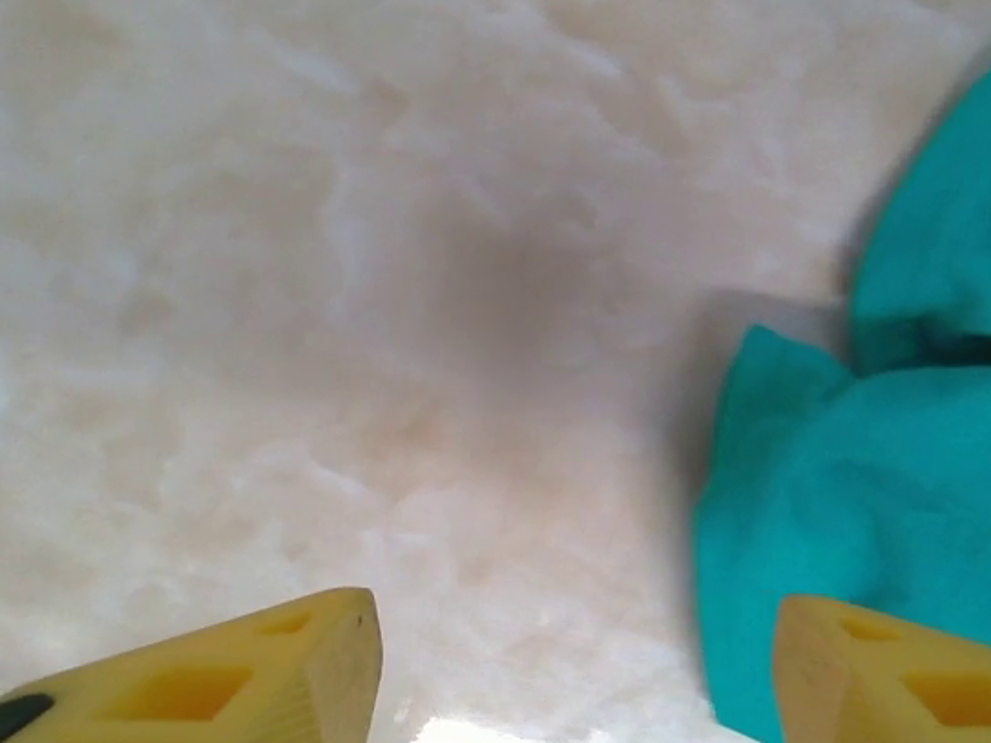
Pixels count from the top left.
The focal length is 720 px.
### Sideways adjustment for the shirt at pixel <968, 470>, in inches? Use a full sentence.
Seen from the wrist camera, the shirt at pixel <968, 470> is offset from the fingertips by 3.2 in to the right.

### how far is the shirt at pixel <968, 470> in front of gripper along the direction its pointing
Answer in inches. Use a full sentence.
The forward offset of the shirt at pixel <968, 470> from the gripper's fingertips along the tool axis is 2.2 in.

